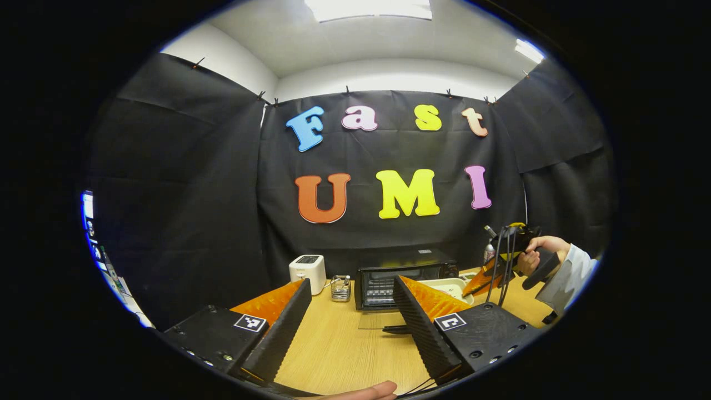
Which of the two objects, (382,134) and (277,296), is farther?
(382,134)

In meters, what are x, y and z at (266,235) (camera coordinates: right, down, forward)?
(-0.496, 0.204, 0.912)

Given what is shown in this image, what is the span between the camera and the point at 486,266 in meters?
0.321

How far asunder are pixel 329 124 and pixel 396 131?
417mm

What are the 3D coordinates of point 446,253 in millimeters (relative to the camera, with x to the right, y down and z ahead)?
(492, 295, 810)

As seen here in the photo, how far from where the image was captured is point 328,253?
873 millimetres

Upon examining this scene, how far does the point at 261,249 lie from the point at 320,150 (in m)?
0.717

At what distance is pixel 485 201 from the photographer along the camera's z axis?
80.6 cm

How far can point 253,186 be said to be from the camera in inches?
33.74

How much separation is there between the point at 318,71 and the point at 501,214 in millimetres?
2074

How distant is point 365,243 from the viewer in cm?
86.3

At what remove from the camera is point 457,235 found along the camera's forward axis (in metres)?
0.815

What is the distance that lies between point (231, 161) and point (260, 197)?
28.4 centimetres

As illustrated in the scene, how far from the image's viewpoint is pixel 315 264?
2.022ft

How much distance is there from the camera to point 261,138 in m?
0.935

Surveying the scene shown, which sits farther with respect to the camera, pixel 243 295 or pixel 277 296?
pixel 243 295

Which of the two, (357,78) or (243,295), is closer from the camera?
(243,295)
